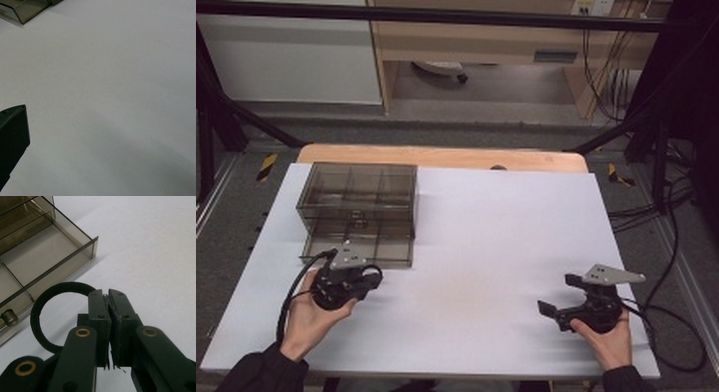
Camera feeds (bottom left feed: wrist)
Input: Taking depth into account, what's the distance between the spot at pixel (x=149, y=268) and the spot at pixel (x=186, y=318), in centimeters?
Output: Just about 6.0 centimeters.
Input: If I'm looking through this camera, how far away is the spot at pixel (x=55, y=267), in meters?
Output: The depth is 0.143 meters.
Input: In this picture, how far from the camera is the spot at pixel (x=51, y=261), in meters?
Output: Estimated at 0.180 meters.
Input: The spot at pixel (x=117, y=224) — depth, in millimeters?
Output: 214 millimeters.
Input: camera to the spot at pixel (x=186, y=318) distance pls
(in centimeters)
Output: It's roughly 16.8 centimeters from the lens.
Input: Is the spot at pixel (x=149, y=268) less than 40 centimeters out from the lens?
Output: Yes
